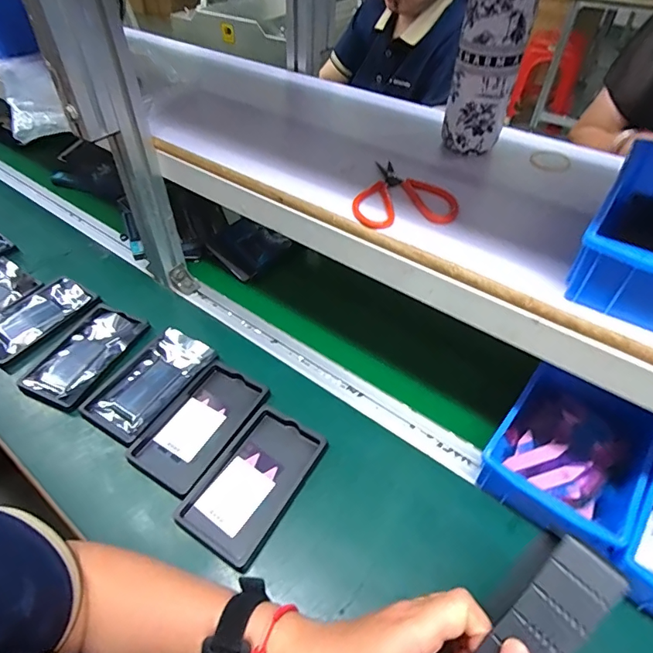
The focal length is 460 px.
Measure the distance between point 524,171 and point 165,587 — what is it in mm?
542

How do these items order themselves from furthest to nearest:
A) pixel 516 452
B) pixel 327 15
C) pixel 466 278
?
pixel 327 15 → pixel 516 452 → pixel 466 278

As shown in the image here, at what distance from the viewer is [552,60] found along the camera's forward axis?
2.377 m

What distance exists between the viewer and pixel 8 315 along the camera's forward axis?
643 millimetres

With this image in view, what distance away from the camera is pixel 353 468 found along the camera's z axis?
0.514 m

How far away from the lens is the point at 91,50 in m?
0.467

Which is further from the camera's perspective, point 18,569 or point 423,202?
point 423,202

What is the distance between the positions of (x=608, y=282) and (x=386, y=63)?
89.4 cm

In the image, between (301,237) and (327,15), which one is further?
(327,15)

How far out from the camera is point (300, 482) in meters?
0.491

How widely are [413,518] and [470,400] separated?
30.5 cm

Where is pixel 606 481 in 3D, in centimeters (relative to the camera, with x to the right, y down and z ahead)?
(29.1, 16.1, 49.2)

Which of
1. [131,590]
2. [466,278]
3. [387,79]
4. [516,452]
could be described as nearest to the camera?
[131,590]

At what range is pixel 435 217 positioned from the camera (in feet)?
1.466

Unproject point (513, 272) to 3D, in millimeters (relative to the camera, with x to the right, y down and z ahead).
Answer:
(161, -47, 401)

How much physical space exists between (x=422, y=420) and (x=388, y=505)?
0.115 meters

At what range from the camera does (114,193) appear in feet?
2.946

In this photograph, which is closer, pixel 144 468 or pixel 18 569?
pixel 18 569

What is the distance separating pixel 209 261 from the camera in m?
0.751

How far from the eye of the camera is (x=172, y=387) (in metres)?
0.569

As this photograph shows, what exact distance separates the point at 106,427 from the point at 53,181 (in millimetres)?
626

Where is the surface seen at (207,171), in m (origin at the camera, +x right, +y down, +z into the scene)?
(-0.137, -0.179, 0.515)

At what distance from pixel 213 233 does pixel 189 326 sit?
0.162 metres
